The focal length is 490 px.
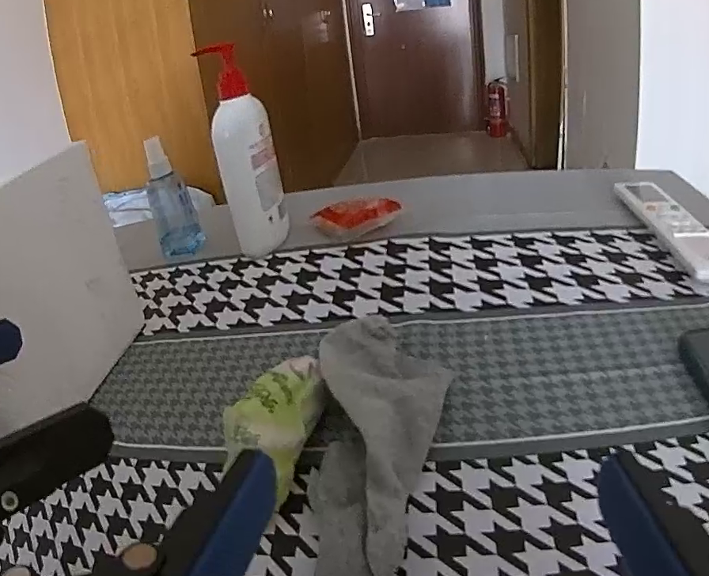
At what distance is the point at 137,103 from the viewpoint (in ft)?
4.617

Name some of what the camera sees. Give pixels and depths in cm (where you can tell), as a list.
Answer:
- white foam box (9, 293)
- green plastic packet (272, 409): 21.1 cm
- grey sock (384, 420): 20.9 cm
- small spray bottle (167, 206): 46.6 cm
- orange packet (355, 214): 43.1 cm
- white pump bottle (246, 167): 40.4 cm

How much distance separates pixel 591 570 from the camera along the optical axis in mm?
149

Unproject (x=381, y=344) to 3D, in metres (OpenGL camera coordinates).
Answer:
(0.014, -0.031, -0.266)

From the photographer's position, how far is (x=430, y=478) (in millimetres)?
208

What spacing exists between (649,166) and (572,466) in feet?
4.222

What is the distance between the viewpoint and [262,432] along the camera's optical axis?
7.84 inches

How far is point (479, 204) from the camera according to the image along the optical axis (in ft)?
1.537

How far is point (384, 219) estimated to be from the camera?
1.421 ft

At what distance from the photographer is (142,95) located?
1.392 meters

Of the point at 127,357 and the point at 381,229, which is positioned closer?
the point at 127,357

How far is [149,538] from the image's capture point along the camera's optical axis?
0.662 ft

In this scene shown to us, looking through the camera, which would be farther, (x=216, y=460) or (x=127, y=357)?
(x=127, y=357)

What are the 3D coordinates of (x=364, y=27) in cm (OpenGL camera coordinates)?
(0.4, 202.3, -338.8)

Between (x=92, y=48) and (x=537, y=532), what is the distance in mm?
1757

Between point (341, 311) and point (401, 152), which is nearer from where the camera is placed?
point (341, 311)

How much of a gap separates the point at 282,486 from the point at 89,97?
168.0cm

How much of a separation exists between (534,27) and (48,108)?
2.344m
